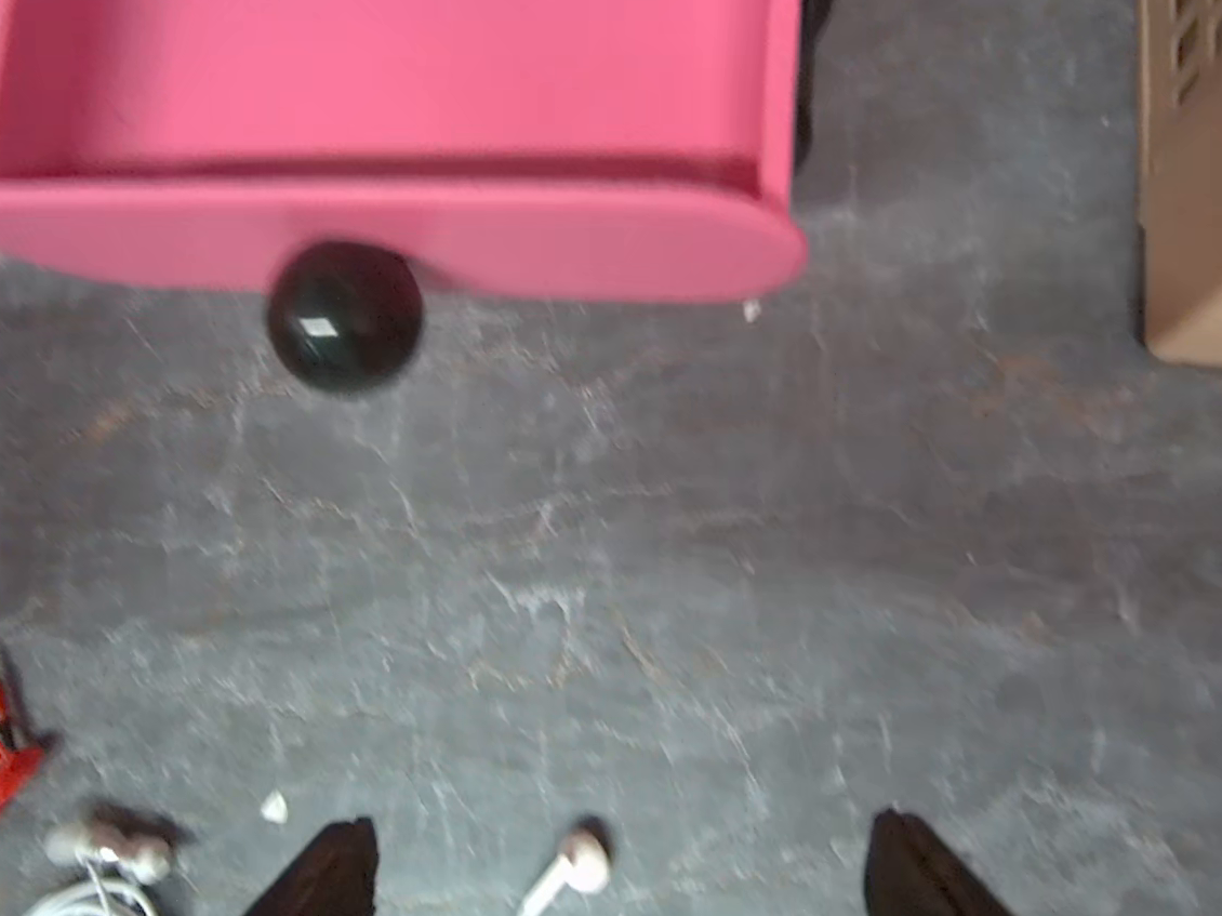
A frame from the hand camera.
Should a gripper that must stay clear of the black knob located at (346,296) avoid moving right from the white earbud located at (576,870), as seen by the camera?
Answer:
no
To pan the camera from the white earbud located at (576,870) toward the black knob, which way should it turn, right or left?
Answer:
left
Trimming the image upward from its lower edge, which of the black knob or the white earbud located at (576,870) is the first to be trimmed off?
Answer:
the white earbud
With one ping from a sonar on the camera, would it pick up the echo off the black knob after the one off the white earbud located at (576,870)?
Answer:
no
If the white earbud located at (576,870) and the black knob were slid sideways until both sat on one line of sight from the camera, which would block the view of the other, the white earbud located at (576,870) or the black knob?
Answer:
the black knob
